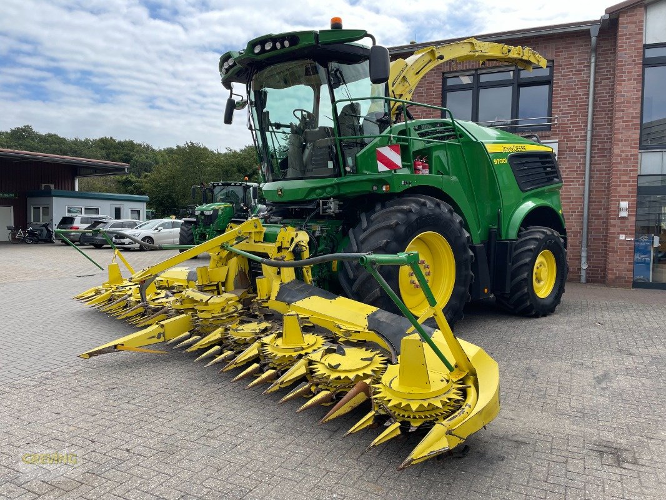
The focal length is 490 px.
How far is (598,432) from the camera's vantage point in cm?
318

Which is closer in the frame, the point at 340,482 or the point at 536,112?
the point at 340,482

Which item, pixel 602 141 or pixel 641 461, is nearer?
pixel 641 461

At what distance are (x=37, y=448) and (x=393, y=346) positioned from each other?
7.60ft

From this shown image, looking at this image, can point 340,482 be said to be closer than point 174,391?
Yes

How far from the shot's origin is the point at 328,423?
3309 mm

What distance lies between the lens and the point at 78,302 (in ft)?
25.9

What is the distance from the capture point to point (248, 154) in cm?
3647

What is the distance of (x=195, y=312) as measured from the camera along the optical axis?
466cm

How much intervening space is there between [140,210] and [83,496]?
31118mm

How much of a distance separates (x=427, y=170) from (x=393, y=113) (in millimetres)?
785

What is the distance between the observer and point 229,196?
52.0 feet

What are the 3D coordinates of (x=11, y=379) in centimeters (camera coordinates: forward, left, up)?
(420, 277, -112)

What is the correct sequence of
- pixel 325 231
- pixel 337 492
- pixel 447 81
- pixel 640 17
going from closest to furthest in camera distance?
pixel 337 492 → pixel 325 231 → pixel 640 17 → pixel 447 81

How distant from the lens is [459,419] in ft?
8.34

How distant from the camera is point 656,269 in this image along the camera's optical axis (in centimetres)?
970

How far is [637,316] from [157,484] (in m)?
6.83

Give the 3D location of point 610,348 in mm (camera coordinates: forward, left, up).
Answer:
(5211, -2967, -1054)

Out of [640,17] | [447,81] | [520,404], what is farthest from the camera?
[447,81]

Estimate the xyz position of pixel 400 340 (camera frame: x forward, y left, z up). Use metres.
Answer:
(3.42, -0.47, -0.64)

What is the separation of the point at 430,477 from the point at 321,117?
3.80 meters

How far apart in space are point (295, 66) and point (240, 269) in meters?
2.25

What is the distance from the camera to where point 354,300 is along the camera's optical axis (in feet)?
13.8
